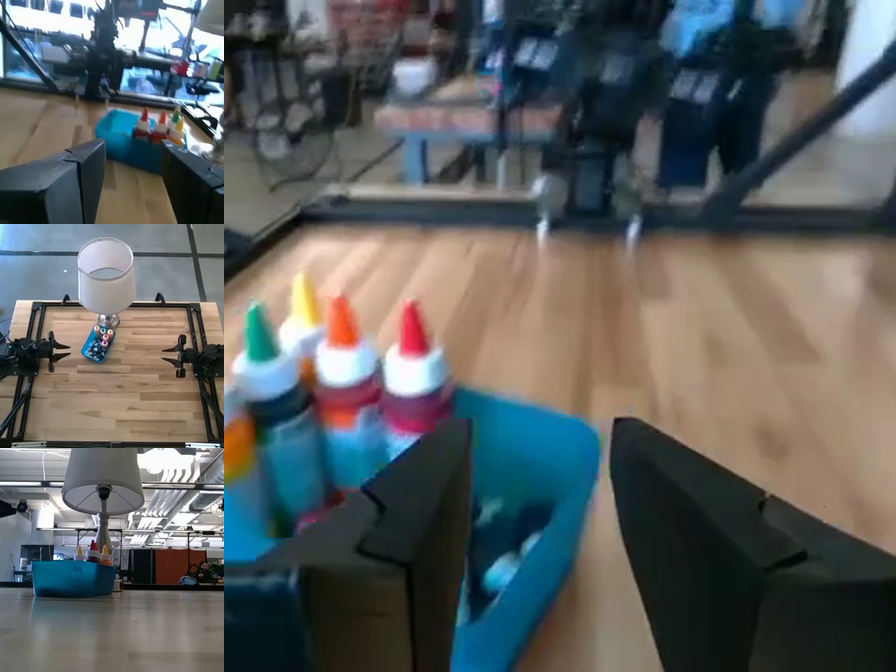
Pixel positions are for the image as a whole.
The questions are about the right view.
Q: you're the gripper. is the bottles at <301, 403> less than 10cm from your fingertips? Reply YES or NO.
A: NO.
